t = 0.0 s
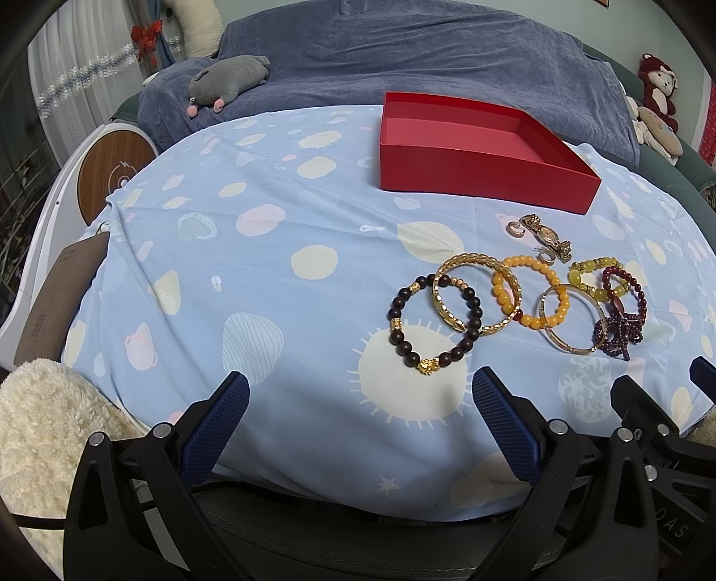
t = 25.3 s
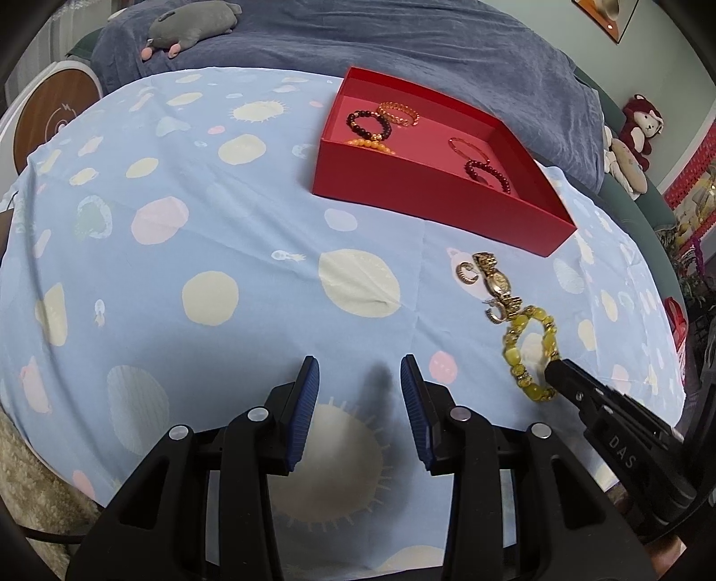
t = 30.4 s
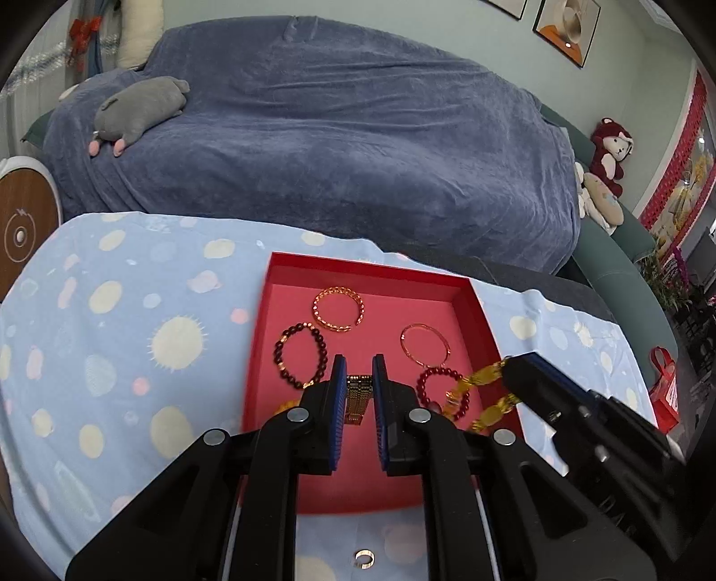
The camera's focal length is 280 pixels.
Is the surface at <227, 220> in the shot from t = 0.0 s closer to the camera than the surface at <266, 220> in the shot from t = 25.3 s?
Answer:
No
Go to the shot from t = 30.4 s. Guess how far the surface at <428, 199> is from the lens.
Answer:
80.2 centimeters
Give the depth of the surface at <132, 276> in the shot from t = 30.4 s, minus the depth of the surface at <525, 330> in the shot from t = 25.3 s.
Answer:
8.5 centimeters
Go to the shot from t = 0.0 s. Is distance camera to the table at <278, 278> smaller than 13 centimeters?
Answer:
No
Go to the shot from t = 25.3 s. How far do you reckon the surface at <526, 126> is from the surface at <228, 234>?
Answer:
110.0 centimeters
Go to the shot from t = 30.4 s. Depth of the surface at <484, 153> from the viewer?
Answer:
100.1 centimeters
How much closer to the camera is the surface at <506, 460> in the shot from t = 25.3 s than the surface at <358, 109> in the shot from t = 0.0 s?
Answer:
37.5 centimeters
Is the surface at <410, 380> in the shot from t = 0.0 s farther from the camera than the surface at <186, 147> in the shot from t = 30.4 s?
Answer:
No
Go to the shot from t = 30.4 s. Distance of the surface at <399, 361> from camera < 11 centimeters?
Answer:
No
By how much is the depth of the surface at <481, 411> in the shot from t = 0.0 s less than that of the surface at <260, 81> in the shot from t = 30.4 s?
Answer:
74.3 centimeters
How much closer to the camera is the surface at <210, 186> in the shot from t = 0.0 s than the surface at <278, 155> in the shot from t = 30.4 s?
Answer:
40.2 centimeters
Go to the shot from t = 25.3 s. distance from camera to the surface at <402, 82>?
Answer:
29.3 centimeters
